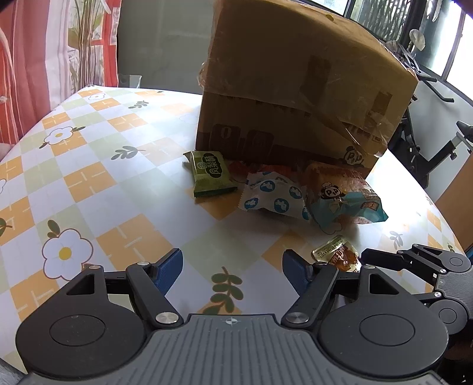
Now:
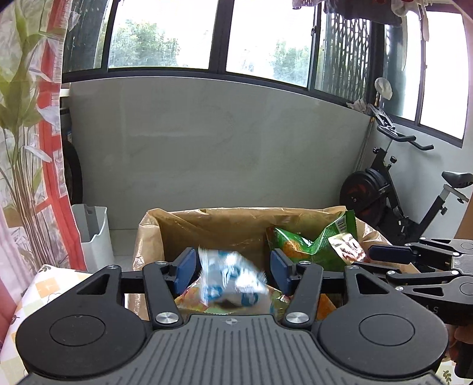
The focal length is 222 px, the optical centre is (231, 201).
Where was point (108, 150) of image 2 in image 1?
[147, 35]
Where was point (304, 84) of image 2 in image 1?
[341, 12]
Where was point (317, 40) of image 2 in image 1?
out of view
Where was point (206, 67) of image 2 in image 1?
out of view
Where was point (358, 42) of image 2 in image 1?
out of view
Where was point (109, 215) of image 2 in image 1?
hidden
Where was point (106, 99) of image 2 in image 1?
out of view
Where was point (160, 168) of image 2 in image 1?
[194, 54]
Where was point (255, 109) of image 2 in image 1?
hidden
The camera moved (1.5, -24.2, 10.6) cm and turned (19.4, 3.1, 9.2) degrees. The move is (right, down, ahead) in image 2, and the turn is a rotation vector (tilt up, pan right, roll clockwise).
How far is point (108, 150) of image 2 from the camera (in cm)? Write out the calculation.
Same point in image 1: (147, 35)
Lens distortion: too large to triangulate
Depth: about 113.7 cm
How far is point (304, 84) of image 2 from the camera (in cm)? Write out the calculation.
Same point in image 1: (341, 12)
Lens distortion: too large to triangulate
Depth: about 145.0 cm
